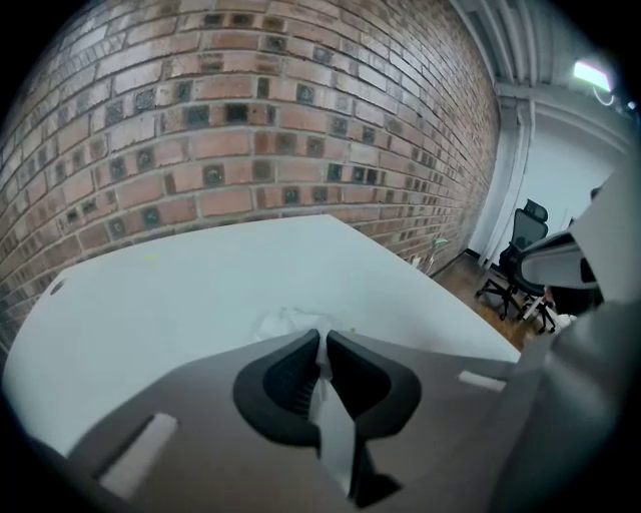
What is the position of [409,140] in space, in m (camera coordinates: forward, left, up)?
(0.415, -0.318, 0.411)

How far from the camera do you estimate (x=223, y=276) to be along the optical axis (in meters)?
0.165

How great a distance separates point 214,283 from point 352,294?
158 mm

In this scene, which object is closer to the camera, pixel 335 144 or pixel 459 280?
pixel 335 144

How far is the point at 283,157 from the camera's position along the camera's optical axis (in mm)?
294

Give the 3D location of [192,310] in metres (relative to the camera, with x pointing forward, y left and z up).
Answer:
(0.119, 0.126, -0.054)

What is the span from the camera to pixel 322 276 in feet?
0.597

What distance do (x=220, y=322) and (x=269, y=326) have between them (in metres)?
0.045

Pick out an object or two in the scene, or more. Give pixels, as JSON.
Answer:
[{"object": "office chair", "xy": [522, 250]}, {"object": "brick wall", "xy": [251, 119]}]

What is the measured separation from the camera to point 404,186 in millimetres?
516

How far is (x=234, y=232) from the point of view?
10.49 inches

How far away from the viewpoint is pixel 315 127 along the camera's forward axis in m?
0.286

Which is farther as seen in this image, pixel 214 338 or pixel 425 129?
pixel 425 129

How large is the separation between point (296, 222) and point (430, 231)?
90.2cm

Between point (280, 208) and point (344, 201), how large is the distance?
0.187 meters

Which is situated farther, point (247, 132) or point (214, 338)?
point (247, 132)

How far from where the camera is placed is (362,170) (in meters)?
0.400

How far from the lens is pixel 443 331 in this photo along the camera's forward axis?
0.117 m
